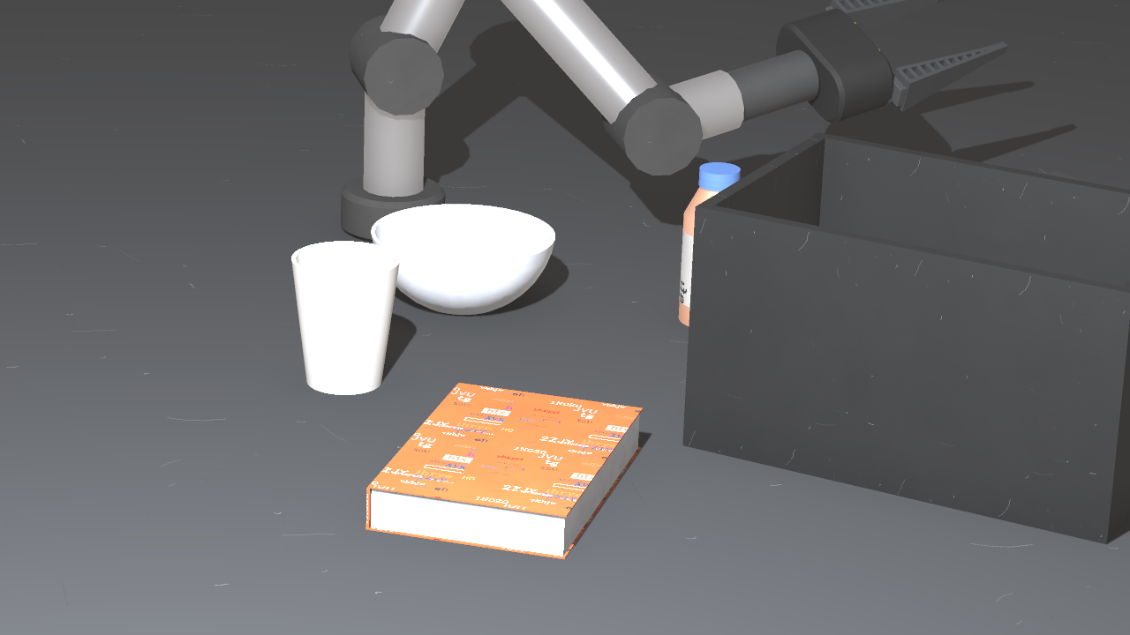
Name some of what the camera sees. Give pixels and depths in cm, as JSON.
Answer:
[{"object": "cup", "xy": [344, 313], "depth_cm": 223.6}]

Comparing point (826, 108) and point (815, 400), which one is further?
point (826, 108)

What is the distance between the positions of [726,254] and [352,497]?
0.293 metres

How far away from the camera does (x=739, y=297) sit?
2.147 metres

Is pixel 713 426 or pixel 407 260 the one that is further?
pixel 407 260

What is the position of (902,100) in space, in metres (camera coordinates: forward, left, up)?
(2.586, -0.268, 0.172)

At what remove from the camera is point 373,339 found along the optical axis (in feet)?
7.398

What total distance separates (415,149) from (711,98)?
9.35 inches

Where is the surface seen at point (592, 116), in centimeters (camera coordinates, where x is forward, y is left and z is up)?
(291.3, -2.5, 17.9)

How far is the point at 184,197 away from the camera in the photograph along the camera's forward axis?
2657 millimetres

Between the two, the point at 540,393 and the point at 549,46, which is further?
the point at 549,46

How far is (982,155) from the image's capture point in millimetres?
2845

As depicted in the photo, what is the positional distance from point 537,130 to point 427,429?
2.544ft

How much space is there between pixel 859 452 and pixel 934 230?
215 millimetres

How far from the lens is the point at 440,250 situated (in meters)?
2.491

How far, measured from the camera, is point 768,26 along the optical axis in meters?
3.222

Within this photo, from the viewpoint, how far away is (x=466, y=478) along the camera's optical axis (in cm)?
206.1

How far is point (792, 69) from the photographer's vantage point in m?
2.561
